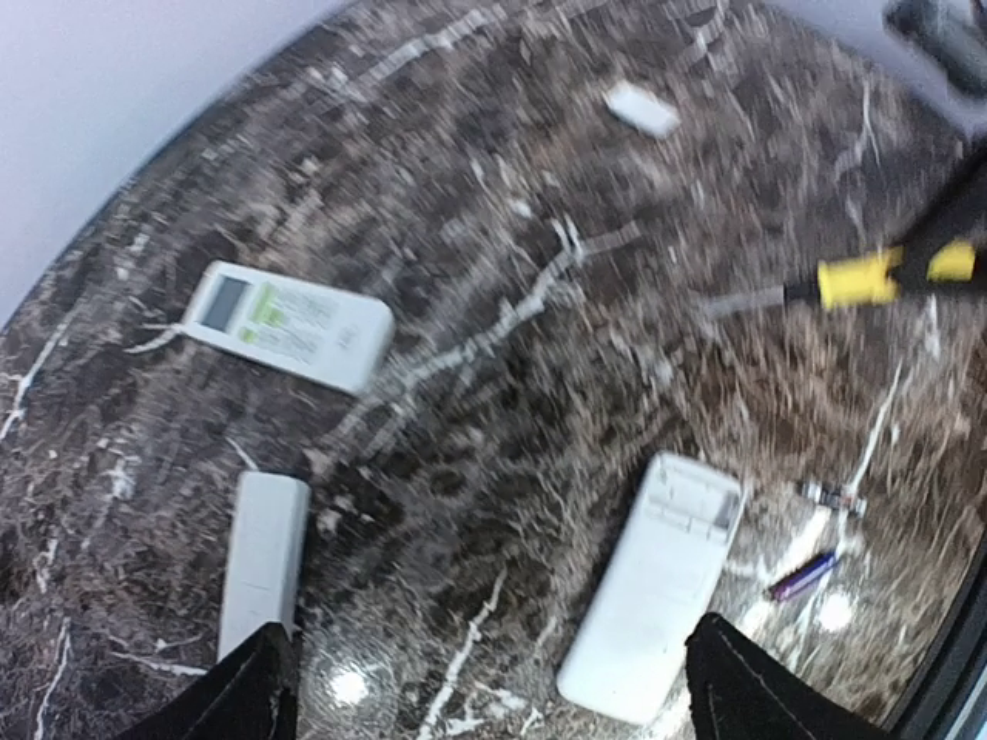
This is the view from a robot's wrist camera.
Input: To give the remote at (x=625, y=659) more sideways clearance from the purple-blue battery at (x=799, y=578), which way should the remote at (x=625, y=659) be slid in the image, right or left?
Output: Left.
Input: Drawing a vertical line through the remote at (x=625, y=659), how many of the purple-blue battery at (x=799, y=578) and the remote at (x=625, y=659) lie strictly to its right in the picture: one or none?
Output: One.
